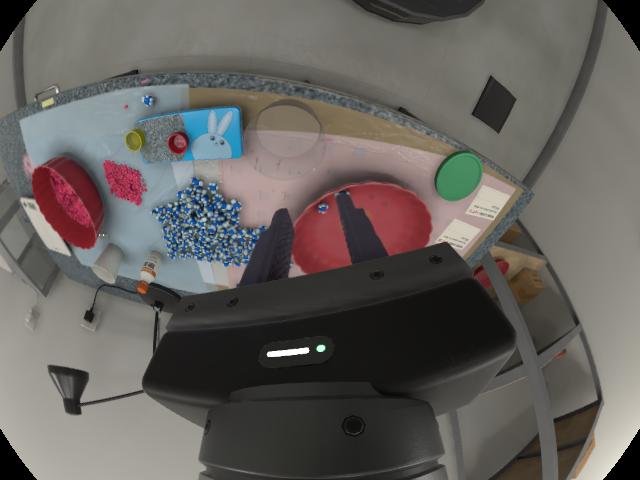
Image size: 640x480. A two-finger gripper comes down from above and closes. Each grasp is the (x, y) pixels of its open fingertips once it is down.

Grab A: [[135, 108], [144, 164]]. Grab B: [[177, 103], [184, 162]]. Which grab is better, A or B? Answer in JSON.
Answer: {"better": "B", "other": "slips"}

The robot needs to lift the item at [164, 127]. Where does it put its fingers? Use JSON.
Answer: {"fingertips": [[178, 102], [188, 163]]}

